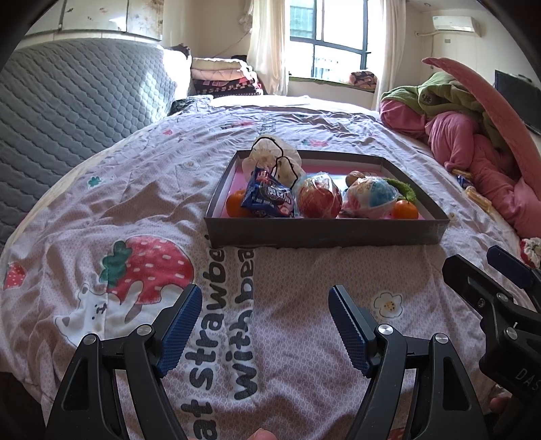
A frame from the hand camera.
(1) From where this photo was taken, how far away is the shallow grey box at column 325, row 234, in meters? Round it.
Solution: 0.21
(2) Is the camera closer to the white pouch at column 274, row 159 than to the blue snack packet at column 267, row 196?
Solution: No.
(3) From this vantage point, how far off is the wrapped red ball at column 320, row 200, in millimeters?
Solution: 199
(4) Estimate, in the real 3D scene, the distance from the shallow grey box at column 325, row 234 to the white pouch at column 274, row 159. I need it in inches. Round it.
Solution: 5
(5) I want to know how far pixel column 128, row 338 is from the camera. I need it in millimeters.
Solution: 61
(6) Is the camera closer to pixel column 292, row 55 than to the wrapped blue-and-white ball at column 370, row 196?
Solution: No.
